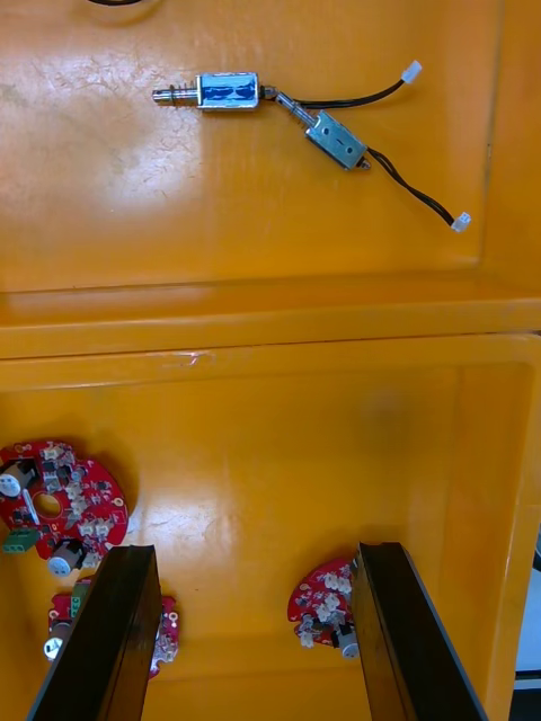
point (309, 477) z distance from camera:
0.292 m
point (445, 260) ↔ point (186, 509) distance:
0.226 m
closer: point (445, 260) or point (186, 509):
point (445, 260)
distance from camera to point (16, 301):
0.236 m
